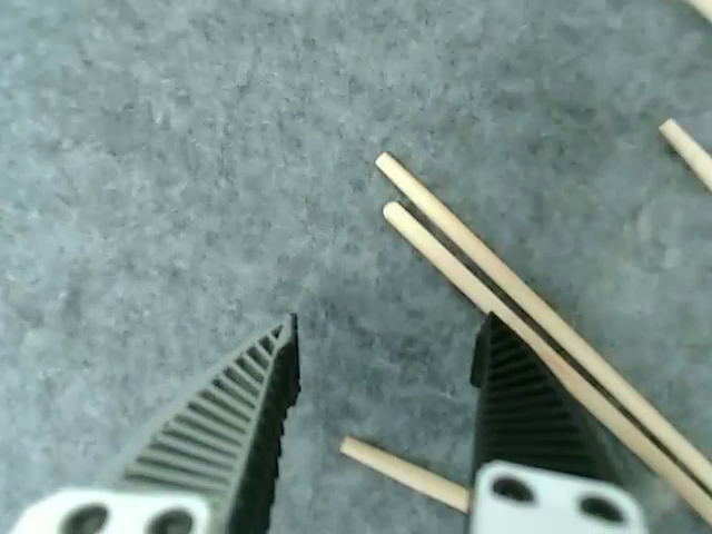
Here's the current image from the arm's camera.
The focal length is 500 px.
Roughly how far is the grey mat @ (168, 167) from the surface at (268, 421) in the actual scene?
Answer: 7.7 centimeters
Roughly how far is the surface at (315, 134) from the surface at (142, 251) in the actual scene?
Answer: 5.8 centimeters
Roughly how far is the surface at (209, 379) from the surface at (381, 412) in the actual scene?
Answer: 6.0 centimeters
